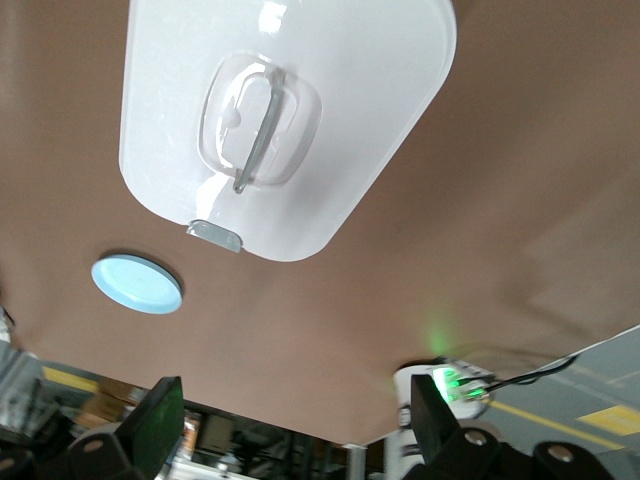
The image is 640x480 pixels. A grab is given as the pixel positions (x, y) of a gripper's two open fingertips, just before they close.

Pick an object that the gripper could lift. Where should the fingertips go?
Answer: [[237, 150], [267, 165]]

